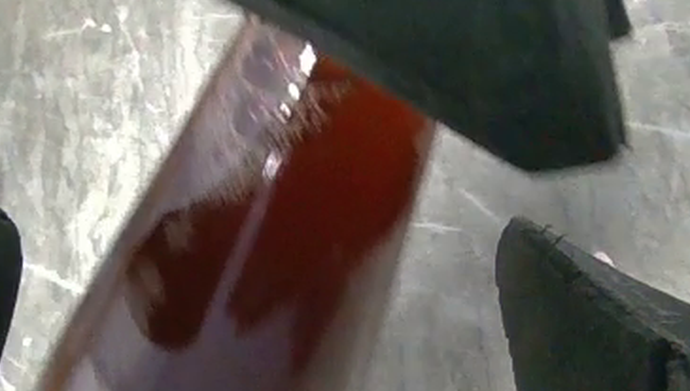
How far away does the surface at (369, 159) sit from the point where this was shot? About 12.8 cm
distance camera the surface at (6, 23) About 45.5 cm
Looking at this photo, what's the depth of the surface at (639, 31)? About 27.1 cm
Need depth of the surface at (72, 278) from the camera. About 38.6 cm
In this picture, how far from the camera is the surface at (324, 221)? About 12.9 cm
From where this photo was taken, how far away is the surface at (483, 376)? About 27.7 cm
